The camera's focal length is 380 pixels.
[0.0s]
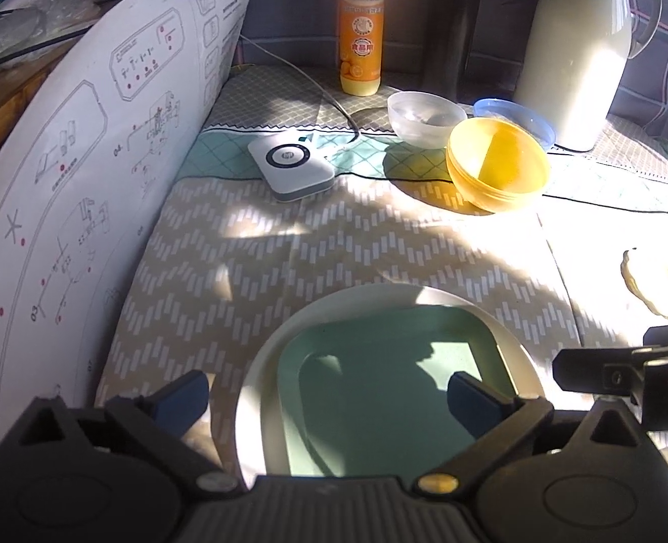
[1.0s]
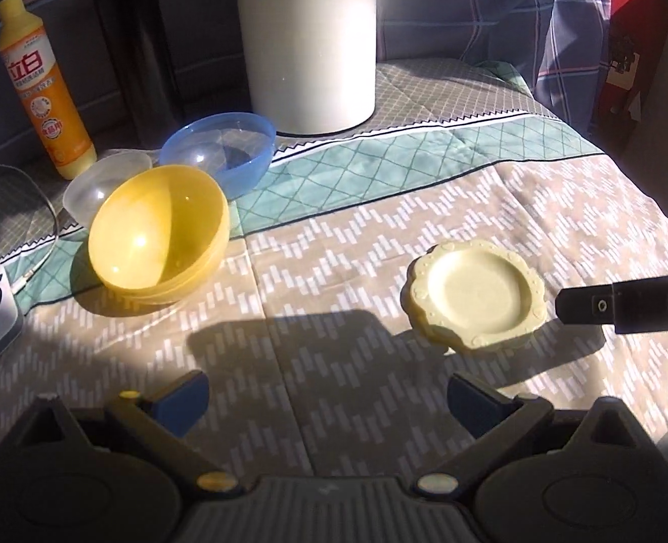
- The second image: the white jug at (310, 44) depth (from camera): 0.309 metres
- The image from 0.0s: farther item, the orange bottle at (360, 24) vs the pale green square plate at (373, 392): The orange bottle
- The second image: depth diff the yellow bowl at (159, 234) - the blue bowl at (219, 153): -0.085 metres
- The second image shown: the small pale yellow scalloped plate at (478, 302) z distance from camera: 0.243 metres
